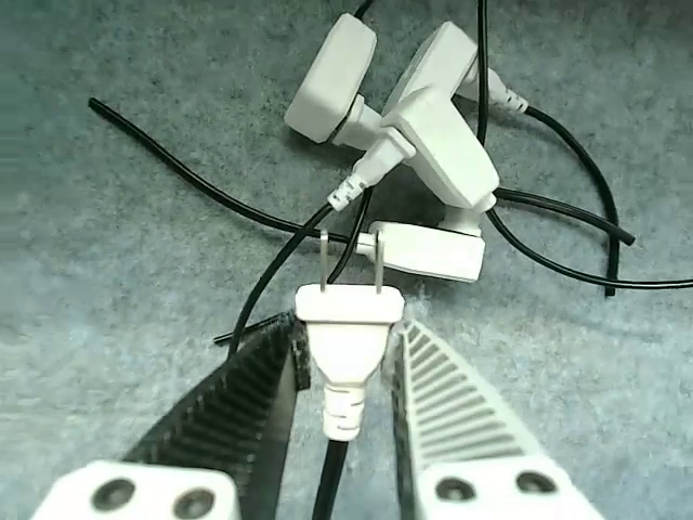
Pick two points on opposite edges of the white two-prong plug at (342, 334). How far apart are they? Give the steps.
Real size ~ 2.4 cm
Edges: (298, 319), (385, 350)
Size in the image = sqrt((385 - 298)**2 + (350 - 319)**2) = 92 px
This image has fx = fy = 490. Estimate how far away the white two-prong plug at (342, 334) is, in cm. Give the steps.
Depth = focal length * real size / size in the image = 490 * 2.4 / 92 = 12.8 cm
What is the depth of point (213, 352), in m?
0.22
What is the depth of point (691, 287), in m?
0.28
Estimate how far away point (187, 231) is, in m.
0.22
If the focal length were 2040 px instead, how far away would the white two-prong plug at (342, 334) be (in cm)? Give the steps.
Depth = focal length * real size / size in the image = 2040 * 2.4 / 92 = 53.2 cm
